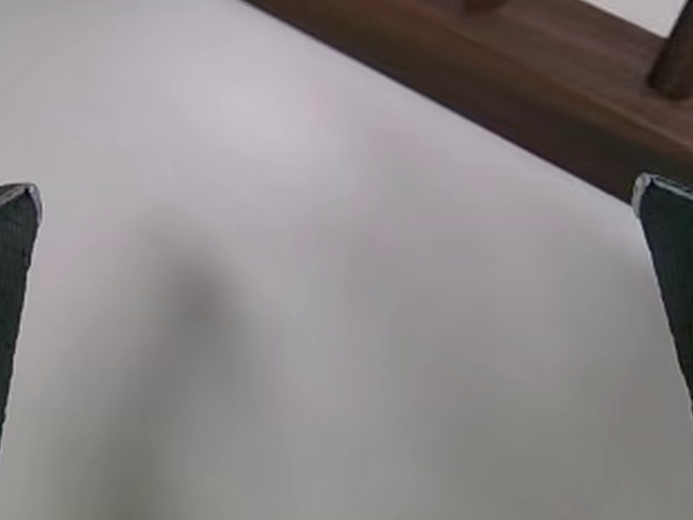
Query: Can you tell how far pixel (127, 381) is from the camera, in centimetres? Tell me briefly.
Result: It's roughly 14.9 cm from the lens.
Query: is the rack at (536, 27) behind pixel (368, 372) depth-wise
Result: Yes
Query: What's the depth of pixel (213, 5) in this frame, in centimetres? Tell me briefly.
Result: Close to 20.5 cm.
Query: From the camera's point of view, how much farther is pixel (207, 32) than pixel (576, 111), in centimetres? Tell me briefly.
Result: Around 3.0 cm, I think.
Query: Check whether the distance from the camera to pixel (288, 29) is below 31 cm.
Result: Yes
